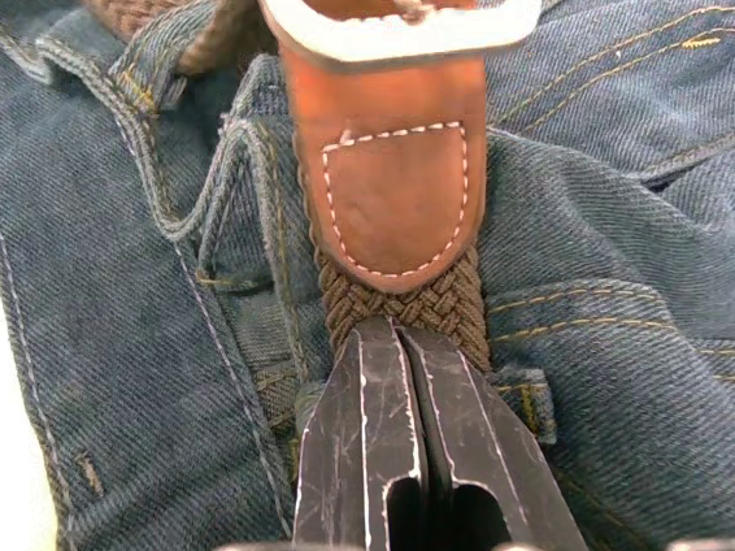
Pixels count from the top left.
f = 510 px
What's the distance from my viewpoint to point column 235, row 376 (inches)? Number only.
4
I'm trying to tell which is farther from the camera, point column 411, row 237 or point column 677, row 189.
point column 677, row 189
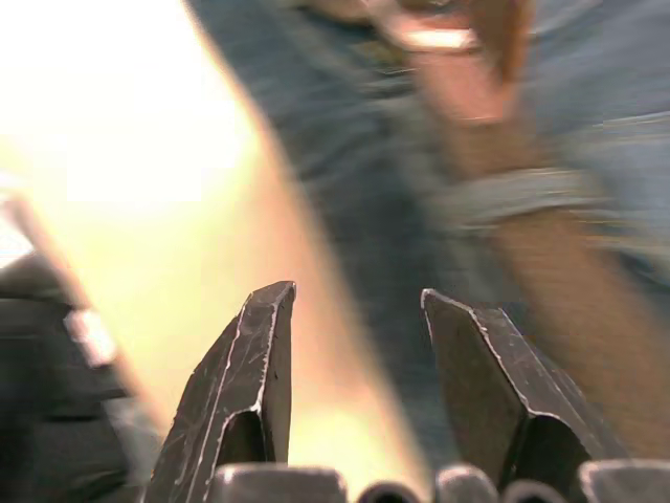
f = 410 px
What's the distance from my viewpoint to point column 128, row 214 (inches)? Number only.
6
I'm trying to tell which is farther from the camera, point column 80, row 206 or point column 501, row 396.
point column 80, row 206
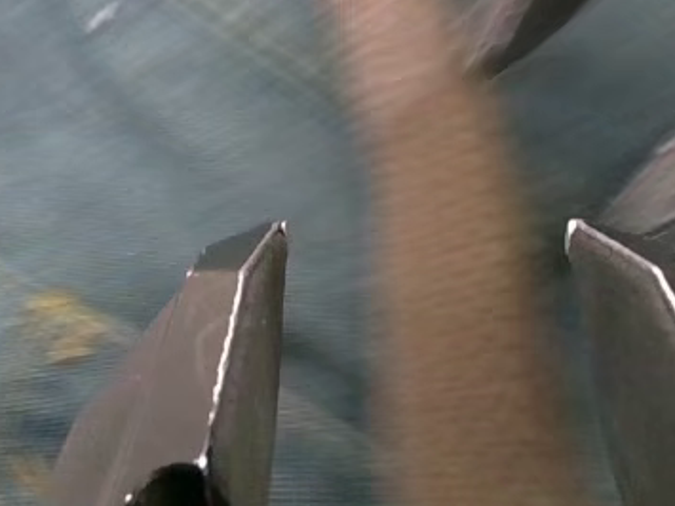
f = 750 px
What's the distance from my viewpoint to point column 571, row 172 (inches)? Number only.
6
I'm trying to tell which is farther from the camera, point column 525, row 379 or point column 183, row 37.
point column 183, row 37
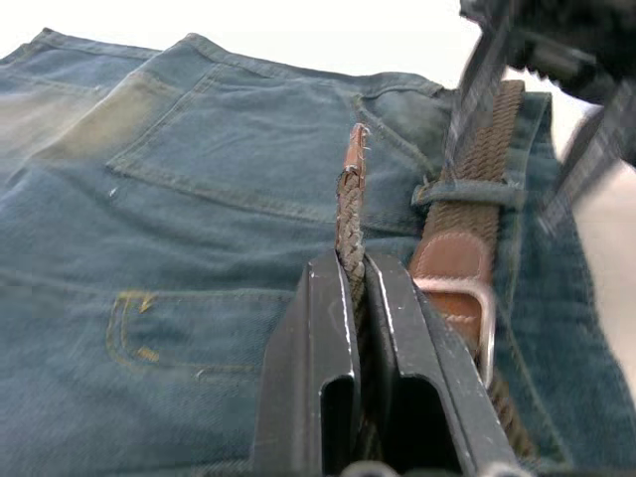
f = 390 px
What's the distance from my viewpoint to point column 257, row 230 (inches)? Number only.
9
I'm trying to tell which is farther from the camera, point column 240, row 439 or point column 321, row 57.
point column 321, row 57
